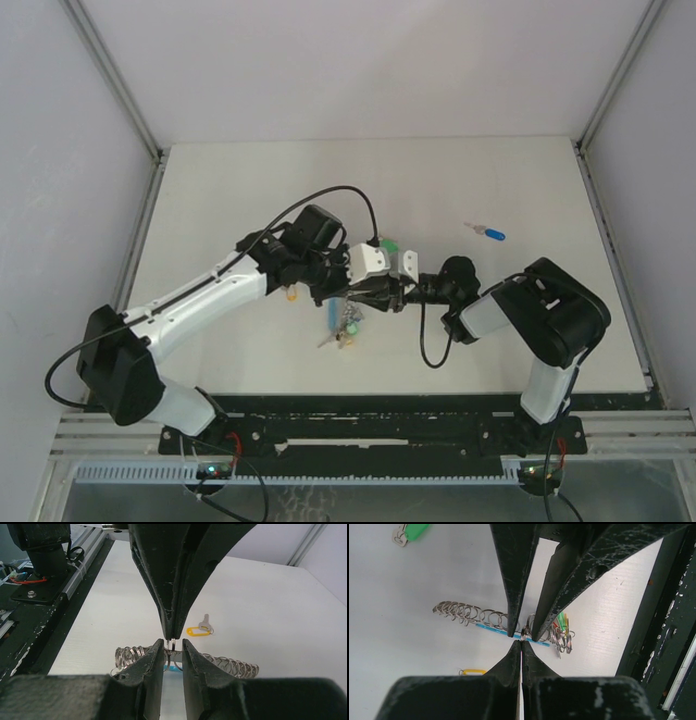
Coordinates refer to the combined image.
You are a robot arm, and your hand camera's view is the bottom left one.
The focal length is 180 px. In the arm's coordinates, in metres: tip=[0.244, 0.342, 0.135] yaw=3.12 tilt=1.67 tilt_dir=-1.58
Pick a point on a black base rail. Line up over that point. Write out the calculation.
Black base rail: pixel (41, 585)
Where the gripper would land: (172, 642)
Offset right in the image ≈ -0.253 m
Offset up in the image ≈ 0.208 m
Image right, in the arm's axes = (cos(yaw), sin(yaw)) = (cos(3.12), sin(3.12)) = (-1.000, 0.022)
Image up, in the arm's axes = (-sin(yaw), cos(yaw)) = (-0.022, -1.000)
Move = offset right × image right + offset up × image up = -0.253 × (-1.000, 0.022) + 0.208 × (-0.022, -1.000) = (0.248, -0.214) m
Goal = tip + move = (0.244, 0.342) + (0.248, -0.214) = (0.492, 0.128) m
Distance to move = √(0.248² + (-0.214)²) = 0.328 m
Lined up already (within 0.02 m)? 0.328 ≥ 0.02, so no
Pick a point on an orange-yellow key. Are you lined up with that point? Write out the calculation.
Orange-yellow key: pixel (199, 631)
Where the gripper would land: (172, 642)
Offset right in the image ≈ 0.069 m
Offset up in the image ≈ 0.139 m
Image right, in the arm's axes = (cos(yaw), sin(yaw)) = (cos(3.12), sin(3.12)) = (-1.000, 0.022)
Image up, in the arm's axes = (-sin(yaw), cos(yaw)) = (-0.022, -1.000)
Move = offset right × image right + offset up × image up = 0.069 × (-1.000, 0.022) + 0.139 × (-0.022, -1.000) = (-0.072, -0.137) m
Goal = tip + move = (0.244, 0.342) + (-0.072, -0.137) = (0.172, 0.205) m
Distance to move = √((-0.072)² + (-0.137)²) = 0.155 m
Lined up (within 0.02 m)? 0.155 ≥ 0.02, so no
